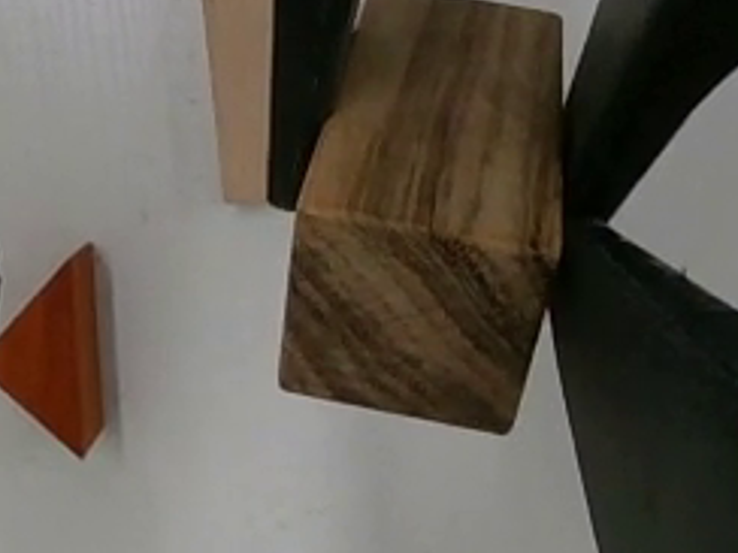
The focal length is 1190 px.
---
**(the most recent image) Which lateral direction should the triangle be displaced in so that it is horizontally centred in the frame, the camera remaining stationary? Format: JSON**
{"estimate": "right"}

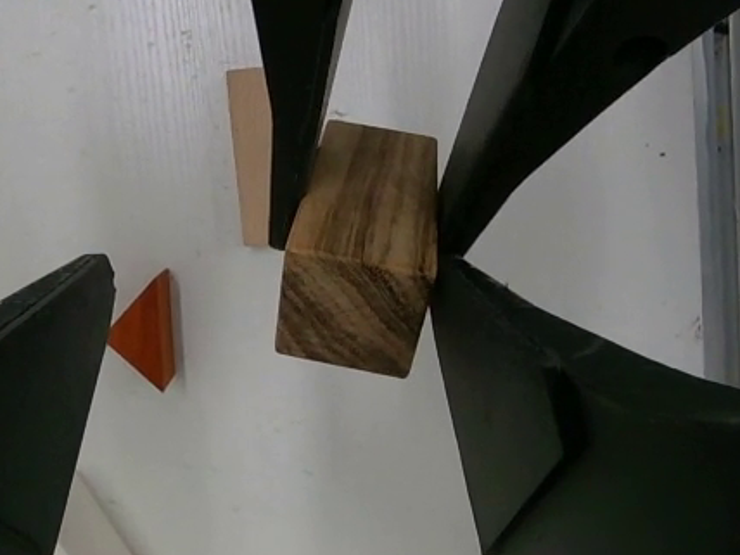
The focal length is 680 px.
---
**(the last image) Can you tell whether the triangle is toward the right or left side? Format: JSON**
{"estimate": "left"}

